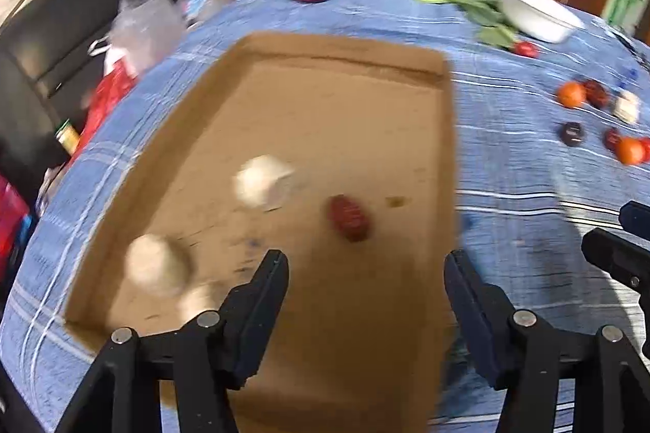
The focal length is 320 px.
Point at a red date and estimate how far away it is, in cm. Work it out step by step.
Pixel: (350, 218)
Opposite edges: (329, 199), (367, 237)
Size in pixels = sqrt((367 - 329)**2 + (237 - 199)**2) = 54 px
Real size ~ 3.3 cm
Depth = focal length * real size / size in pixels = 320 * 3.3 / 54 = 19.6 cm
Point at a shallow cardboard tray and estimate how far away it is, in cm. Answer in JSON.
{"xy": [318, 52], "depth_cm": 28.7}
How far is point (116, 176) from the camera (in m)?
0.203
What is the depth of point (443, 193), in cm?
20.0
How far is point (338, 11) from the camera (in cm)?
39.1
